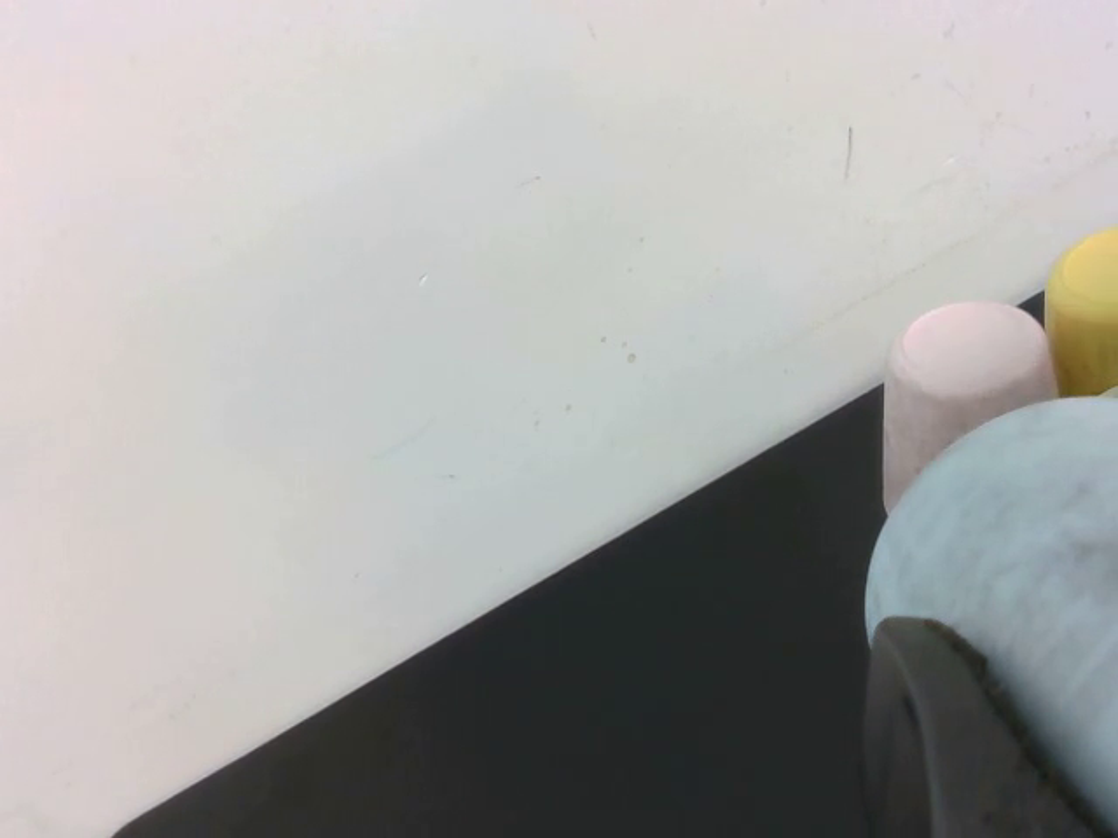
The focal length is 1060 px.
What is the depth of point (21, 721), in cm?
54.3
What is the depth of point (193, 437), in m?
0.512
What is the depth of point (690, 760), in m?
0.506
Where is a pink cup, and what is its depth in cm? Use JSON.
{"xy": [961, 393], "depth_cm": 42.2}
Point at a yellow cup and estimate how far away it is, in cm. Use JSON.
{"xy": [1087, 306], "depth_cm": 42.7}
